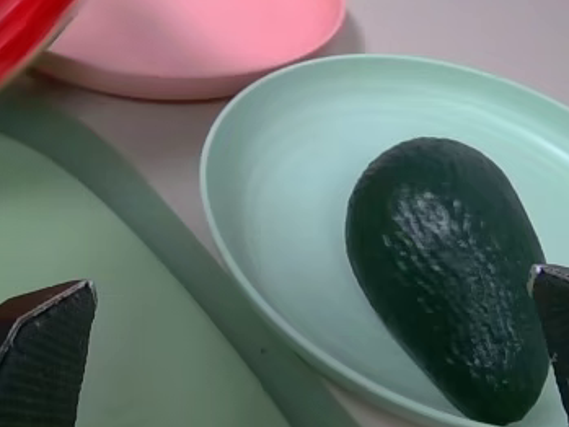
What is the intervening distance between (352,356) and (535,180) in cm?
13.6

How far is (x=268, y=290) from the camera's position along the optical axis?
0.702 feet

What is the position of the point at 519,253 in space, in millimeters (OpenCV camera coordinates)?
(71, 12, 197)

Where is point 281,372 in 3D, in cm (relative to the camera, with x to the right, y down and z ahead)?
(-0.1, 4.9, 19.5)

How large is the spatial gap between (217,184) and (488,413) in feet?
0.387

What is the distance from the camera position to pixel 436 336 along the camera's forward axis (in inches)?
7.46

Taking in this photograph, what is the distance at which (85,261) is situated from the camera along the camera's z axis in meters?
0.214

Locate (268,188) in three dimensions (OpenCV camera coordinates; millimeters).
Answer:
(-6, -9, 250)

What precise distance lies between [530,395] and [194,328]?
10.1cm

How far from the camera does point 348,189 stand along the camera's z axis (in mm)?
259

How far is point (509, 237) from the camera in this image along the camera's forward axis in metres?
0.198

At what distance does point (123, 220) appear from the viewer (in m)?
0.230

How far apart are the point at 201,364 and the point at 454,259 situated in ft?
0.269

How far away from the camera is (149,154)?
0.257m

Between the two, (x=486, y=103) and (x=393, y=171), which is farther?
(x=486, y=103)

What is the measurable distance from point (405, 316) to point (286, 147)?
0.099 metres

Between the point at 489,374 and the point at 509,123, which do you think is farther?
the point at 509,123

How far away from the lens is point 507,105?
0.305 m

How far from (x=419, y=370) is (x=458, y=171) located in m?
0.065

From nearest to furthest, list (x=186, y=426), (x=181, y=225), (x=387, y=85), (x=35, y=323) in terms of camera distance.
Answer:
(x=35, y=323) → (x=186, y=426) → (x=181, y=225) → (x=387, y=85)

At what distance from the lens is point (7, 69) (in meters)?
0.201

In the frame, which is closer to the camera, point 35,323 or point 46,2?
point 35,323

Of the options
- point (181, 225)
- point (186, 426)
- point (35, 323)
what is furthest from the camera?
point (181, 225)
